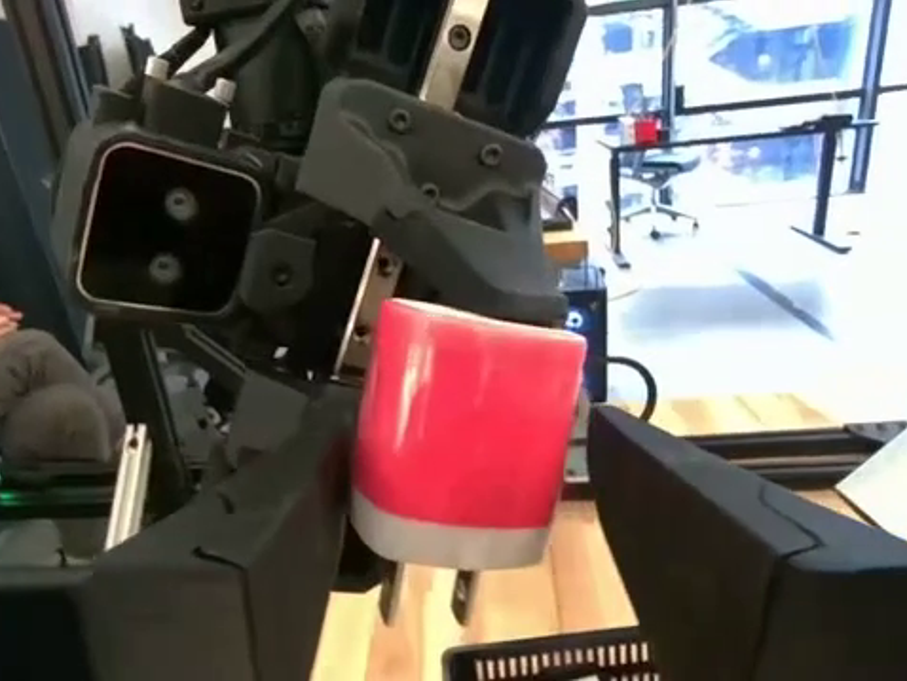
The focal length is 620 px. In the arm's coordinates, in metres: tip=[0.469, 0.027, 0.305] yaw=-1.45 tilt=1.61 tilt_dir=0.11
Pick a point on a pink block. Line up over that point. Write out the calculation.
Pink block: pixel (475, 378)
Spot straight below the gripper: (483, 439)
Gap right in the picture ≈ -0.002 m
Gap up in the picture ≈ -0.022 m (as if seen from straight overhead; perspective puts the point's pixel above the landing spot)
Picture right, in the arm's axes = (cos(yaw), sin(yaw)) = (cos(-1.45), sin(-1.45)) = (0.121, -0.993)
Picture up, in the arm's axes = (-sin(yaw), cos(yaw)) = (0.993, 0.121)
Move = gap right × picture right + gap up × picture up = -0.002 × (0.121, -0.993) + (-0.022) × (0.993, 0.121) = (-0.022, -0.001) m
New position = tip + move = (0.469, 0.027) + (-0.022, -0.001) = (0.447, 0.026) m
Distance to move = √((-0.022)² + (-0.001)²) = 0.022 m
Lined up to begin with (within 0.02 m)? 0.022 ≥ 0.02, so no
